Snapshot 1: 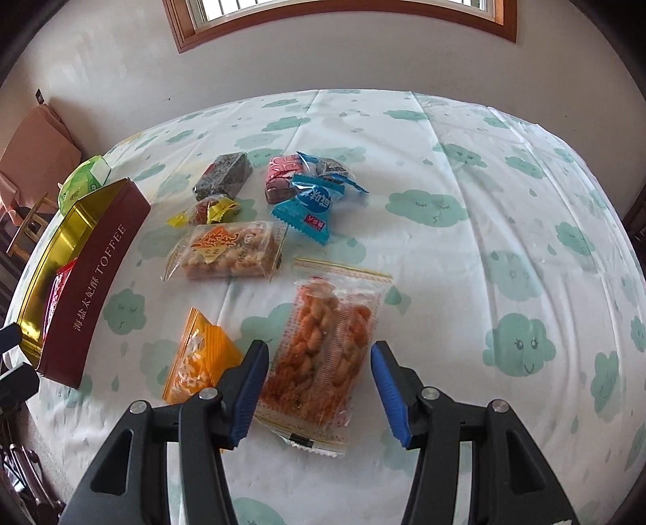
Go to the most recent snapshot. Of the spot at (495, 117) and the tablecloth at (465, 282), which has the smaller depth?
The tablecloth at (465, 282).

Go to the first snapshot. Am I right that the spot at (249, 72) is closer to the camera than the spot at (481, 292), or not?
No.

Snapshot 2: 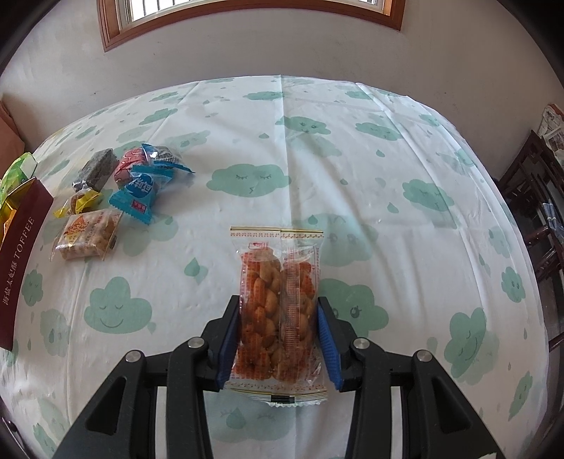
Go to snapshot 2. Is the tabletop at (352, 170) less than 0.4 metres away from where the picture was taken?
Yes.

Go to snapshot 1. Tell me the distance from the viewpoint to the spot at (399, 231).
0.178 metres.

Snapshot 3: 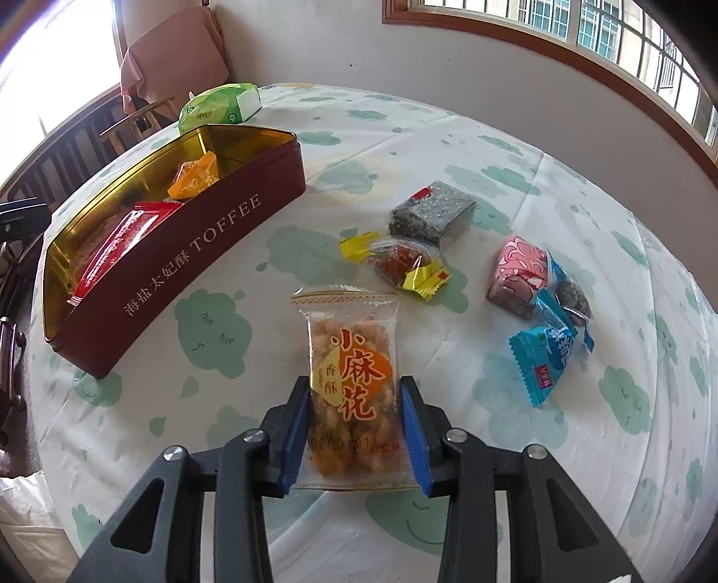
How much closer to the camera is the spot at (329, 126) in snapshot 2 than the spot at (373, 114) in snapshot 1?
0.056 metres.

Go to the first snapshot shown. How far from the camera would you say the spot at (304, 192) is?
0.174 metres.

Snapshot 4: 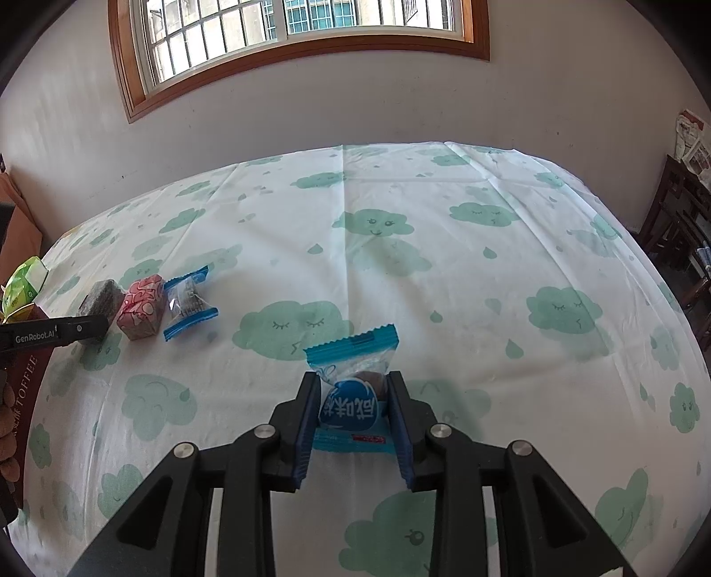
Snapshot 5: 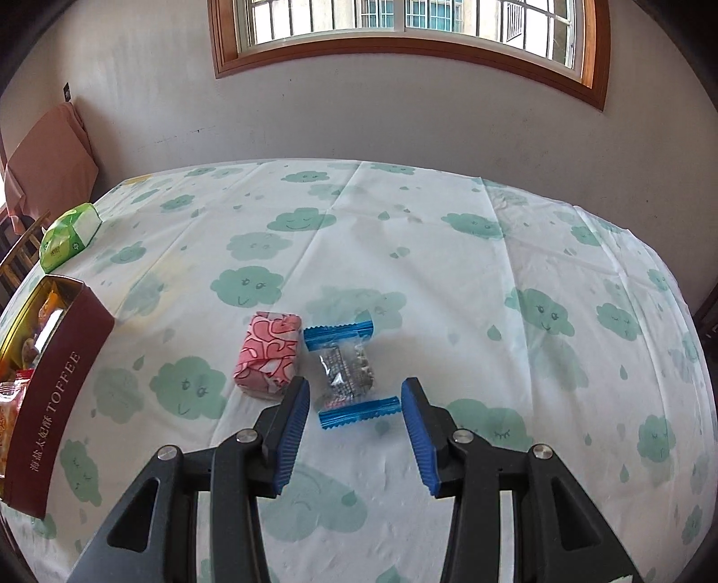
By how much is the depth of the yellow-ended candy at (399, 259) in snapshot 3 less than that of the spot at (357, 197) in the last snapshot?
0.150 metres.

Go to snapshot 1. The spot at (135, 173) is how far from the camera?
0.325 metres.

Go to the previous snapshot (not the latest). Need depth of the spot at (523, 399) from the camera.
0.114 metres.

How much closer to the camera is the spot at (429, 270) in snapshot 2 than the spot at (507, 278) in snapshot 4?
0.029 metres.

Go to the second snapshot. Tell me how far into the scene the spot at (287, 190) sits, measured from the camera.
0.178 metres.

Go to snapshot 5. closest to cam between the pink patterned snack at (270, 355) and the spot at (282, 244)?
The pink patterned snack at (270, 355).

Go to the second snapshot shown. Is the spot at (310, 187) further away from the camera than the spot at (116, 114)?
No.

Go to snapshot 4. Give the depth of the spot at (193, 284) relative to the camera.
0.174 metres.

